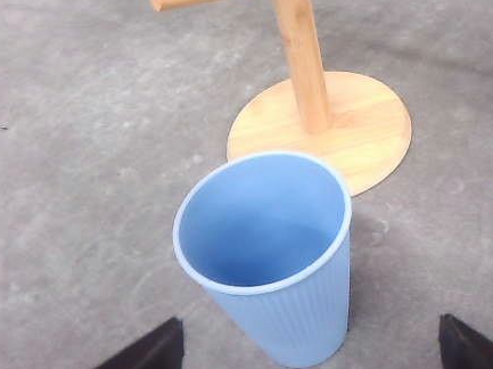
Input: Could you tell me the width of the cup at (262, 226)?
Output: 77 millimeters.
